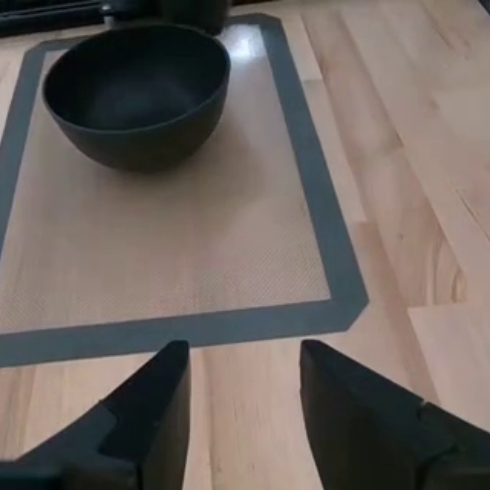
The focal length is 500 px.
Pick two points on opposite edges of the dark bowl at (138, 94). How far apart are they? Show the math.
Actual span ≈ 14.6 cm
Edge pixels: (43, 80), (222, 108)
Span in pixels = √((222 - 43)² + (108 - 80)²) = 181 px
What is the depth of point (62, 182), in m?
0.435
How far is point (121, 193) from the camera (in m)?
0.420
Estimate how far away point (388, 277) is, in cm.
34.7
